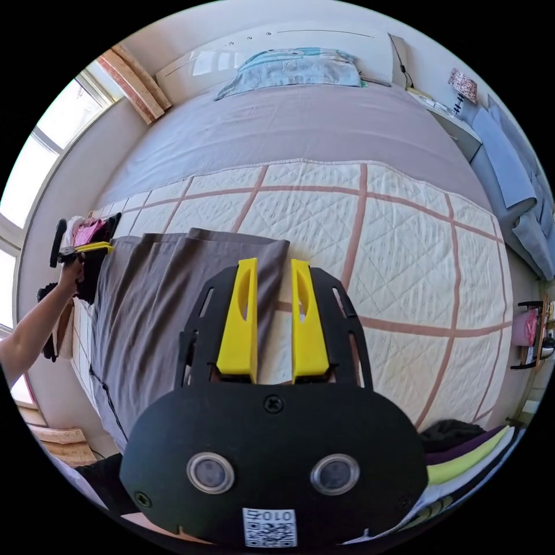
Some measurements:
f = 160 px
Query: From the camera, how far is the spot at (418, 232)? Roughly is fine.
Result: 19 centimeters
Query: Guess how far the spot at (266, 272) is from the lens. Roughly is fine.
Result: 22 centimeters
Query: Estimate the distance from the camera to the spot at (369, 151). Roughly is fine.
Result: 25 centimeters
